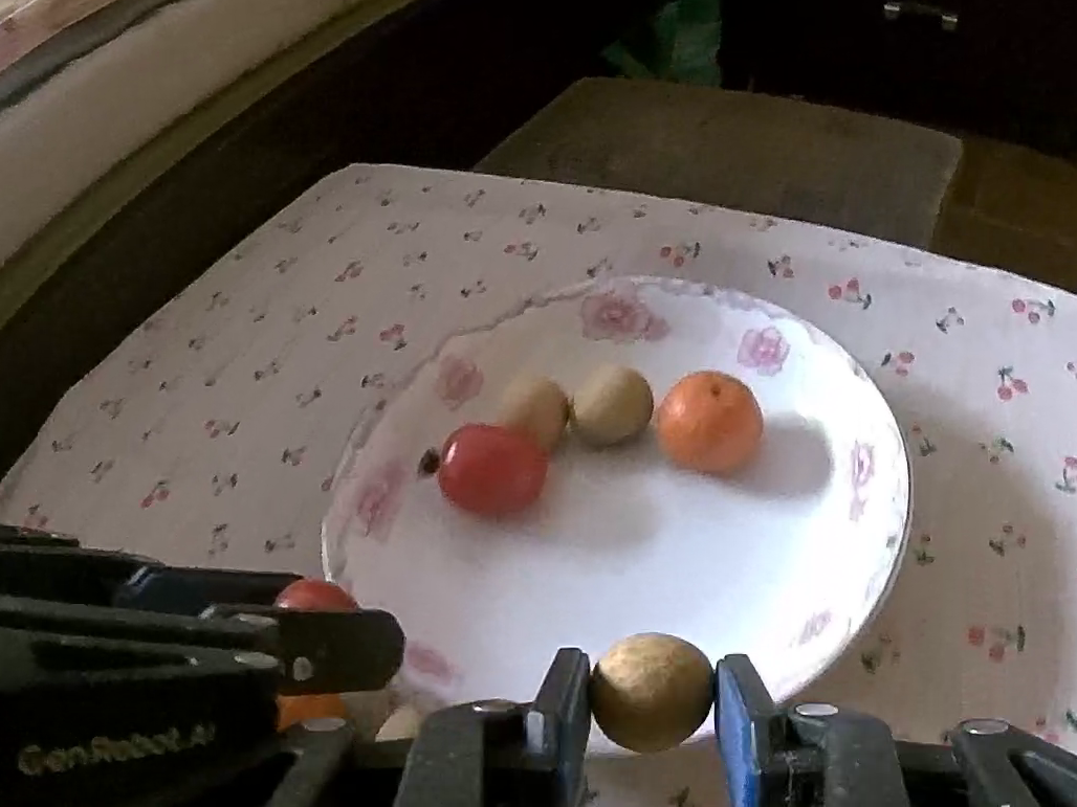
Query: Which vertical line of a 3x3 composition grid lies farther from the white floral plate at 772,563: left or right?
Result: left
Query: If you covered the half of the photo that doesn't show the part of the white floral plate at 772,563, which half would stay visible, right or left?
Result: right
